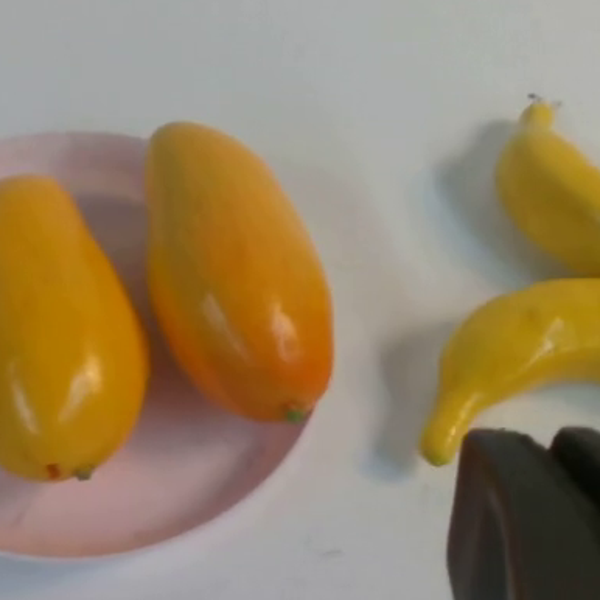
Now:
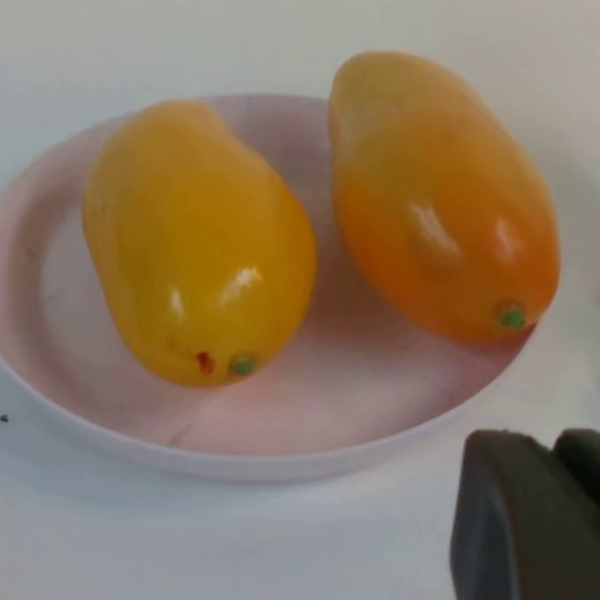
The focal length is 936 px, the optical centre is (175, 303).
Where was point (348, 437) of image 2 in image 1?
[163, 504]
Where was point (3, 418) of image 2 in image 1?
out of view
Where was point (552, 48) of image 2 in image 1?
[359, 54]
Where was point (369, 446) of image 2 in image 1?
[176, 531]
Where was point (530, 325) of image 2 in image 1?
[310, 408]
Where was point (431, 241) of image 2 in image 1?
[228, 349]
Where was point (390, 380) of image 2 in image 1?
[200, 442]
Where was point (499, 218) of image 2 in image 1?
[283, 331]
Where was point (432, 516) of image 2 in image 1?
[229, 577]
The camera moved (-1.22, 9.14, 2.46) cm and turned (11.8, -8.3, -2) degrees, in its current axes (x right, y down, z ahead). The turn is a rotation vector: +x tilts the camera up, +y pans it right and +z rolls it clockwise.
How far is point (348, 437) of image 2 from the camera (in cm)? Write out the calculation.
In image 1: (163, 504)
Lens distortion: small
Without the rotation = (163, 504) rotated by (-11.8, 8.3, 2) degrees = (293, 723)
Parallax in y = 723 - 437 = 286 px
Pixels from centre = 723 - 303 = 420 px
Depth = (focal length * move down - pixels from centre * move ahead) / parallax = (936 * 9.14 - 420 * 2.46) / 286 = (8555.04 - 1033.2) / 286 = 7521.84 / 286 = 26.3 cm
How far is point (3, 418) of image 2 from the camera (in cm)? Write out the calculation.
In image 1: out of view, so can't triangulate
Depth by eye: about 27.9 cm
